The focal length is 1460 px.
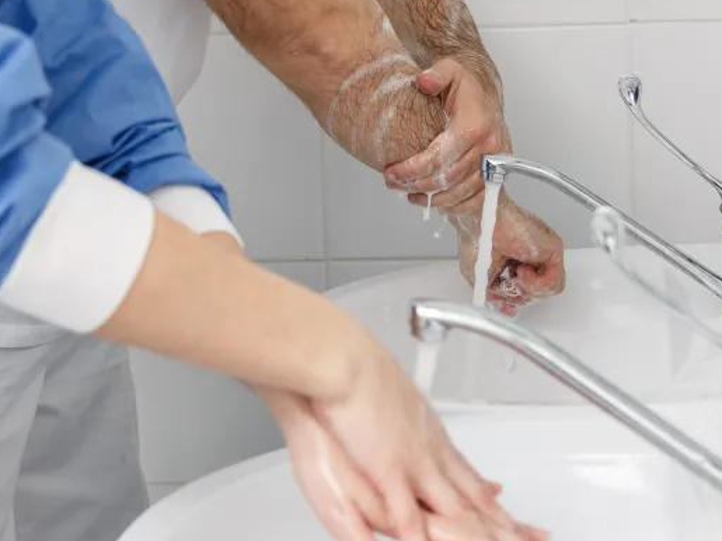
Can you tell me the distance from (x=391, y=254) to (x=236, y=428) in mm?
290

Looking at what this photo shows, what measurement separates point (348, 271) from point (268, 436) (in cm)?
23

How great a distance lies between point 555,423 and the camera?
3.08 feet

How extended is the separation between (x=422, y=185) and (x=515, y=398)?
0.66 feet

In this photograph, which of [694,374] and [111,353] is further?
[111,353]

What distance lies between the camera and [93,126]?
2.74ft

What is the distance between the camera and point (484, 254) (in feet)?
4.21

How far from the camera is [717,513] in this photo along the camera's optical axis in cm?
79

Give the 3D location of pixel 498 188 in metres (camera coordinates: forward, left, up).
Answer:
(1.16, -0.11, 0.07)

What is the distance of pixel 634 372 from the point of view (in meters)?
1.22

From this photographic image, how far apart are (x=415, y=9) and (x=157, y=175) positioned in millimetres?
660

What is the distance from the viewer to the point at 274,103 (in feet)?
5.39

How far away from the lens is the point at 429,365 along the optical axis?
717mm

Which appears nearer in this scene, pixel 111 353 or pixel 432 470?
pixel 432 470

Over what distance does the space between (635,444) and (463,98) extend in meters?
0.44

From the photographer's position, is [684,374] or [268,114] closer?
[684,374]

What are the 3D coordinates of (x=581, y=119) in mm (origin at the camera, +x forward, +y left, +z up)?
(1581, -240, 164)

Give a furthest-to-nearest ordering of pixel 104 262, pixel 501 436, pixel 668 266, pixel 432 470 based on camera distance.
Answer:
pixel 668 266, pixel 501 436, pixel 432 470, pixel 104 262

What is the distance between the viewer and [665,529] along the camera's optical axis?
857 mm

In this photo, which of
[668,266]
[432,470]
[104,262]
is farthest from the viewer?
[668,266]

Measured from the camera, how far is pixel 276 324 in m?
0.64

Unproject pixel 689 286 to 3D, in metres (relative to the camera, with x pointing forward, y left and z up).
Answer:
(1.30, -0.30, -0.01)

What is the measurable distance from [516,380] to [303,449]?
0.56 meters
